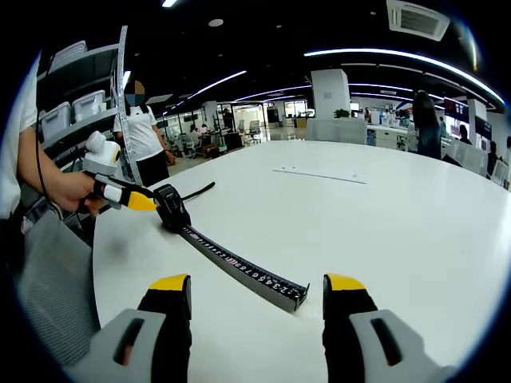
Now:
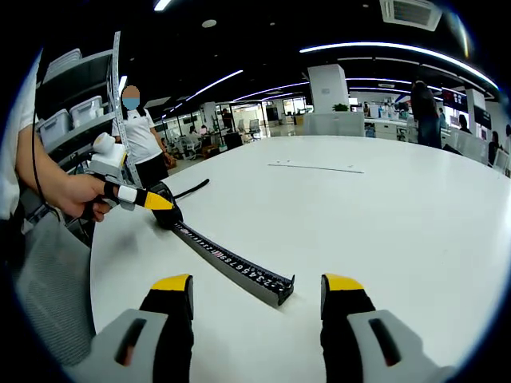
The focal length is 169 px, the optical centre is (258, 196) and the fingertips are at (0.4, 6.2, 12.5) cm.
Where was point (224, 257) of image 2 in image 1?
[239, 264]
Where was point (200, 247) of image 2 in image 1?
[213, 254]
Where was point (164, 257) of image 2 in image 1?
[171, 260]
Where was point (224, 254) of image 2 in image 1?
[238, 261]
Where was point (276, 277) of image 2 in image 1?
[291, 285]
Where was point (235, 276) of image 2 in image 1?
[251, 284]
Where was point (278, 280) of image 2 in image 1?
[293, 287]
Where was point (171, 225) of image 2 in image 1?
[179, 229]
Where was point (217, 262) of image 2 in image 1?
[232, 270]
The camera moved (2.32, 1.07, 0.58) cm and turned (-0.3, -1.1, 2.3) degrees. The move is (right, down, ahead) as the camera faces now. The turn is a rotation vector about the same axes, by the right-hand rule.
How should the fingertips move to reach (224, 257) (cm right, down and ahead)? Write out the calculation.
In image 1: (239, 264)
Lens distortion: small
Corrected for the turn = (239, 264) rotated by (0.3, 1.1, -2.3) degrees = (245, 263)
Parallax in x = 245 − 224 = 21 px
Pixels from centre = 245 − 258 = -13 px
Depth = (focal length × move right − pixels from centre × move ahead) ÷ parallax = (169 × 2.32 − (-13) × 0.58) ÷ 21 = (392.08 − (-7.54)) ÷ 21 = 399.62 ÷ 21 = 19.0 cm
Right of the camera ≈ -4.0 cm
Down from the camera ≈ 7.3 cm
From the fingertips = (right, down, depth) − fingertips = (-4.0, 7.3, 19.0) − (0.4, 6.2, 12.5) = (-4.4, 1.1, 6.5) cm
Between the fingers? no
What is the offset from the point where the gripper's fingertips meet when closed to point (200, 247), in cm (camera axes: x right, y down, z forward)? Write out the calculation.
In image 1: (213, 254)
Lens distortion: too large to triangulate
Estimated depth ≈ 21.4 cm
Right of the camera ≈ -7.9 cm
Down from the camera ≈ 7.0 cm
From the fingertips = (right, down, depth) − fingertips = (-7.9, 7.0, 21.4) − (0.4, 6.2, 12.5) = (-8.3, 0.8, 8.9) cm
Between the fingers? no
